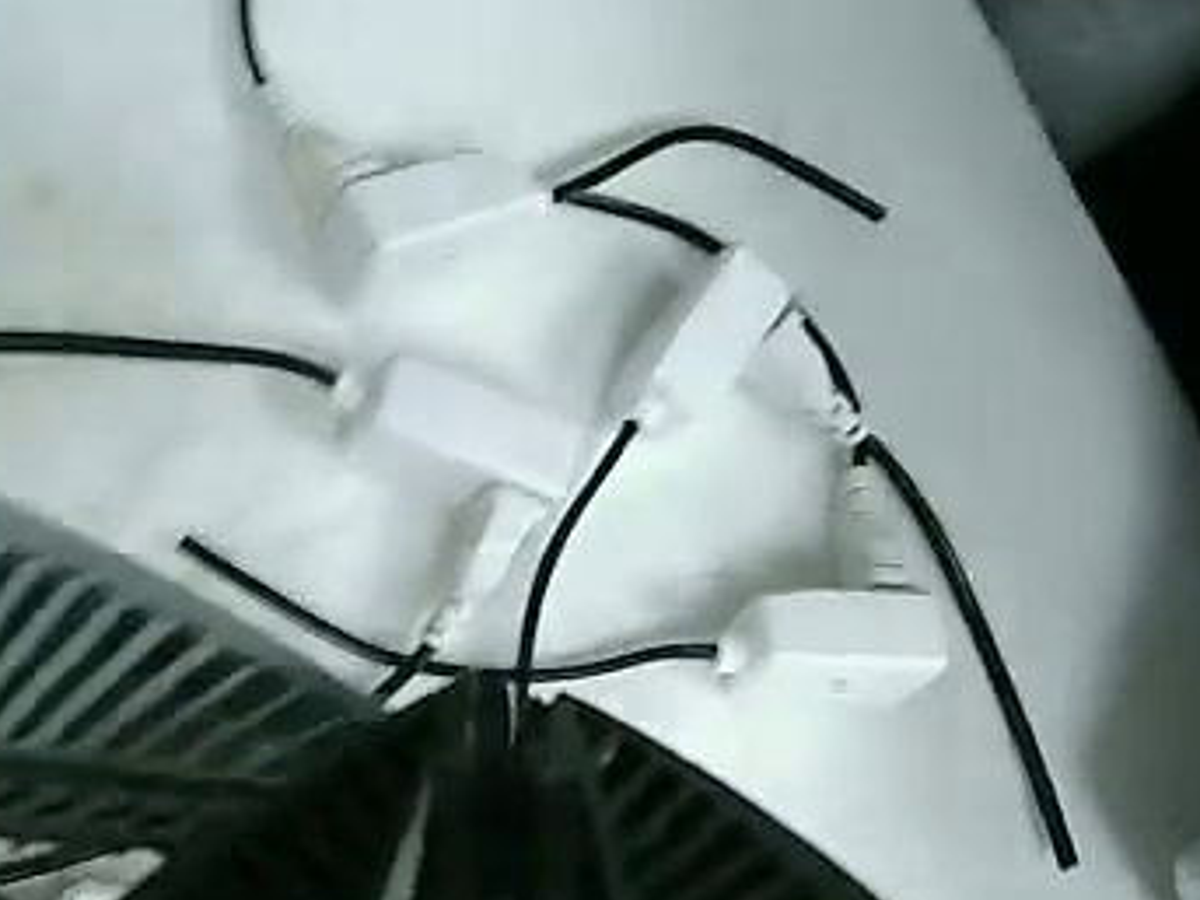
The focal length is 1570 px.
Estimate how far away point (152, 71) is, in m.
0.35
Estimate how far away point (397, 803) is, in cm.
11.4
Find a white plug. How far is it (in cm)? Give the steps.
Location: (694, 355)
Edges: (638, 417), (769, 272)
Size in pixels = sqrt((769 - 638)^2 + (417 - 272)^2) = 195 px
Real size: about 4.6 cm
Distance = focal length * real size / size in pixels = 1570 * 4.6 / 195 = 37.0 cm
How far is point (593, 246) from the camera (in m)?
0.39
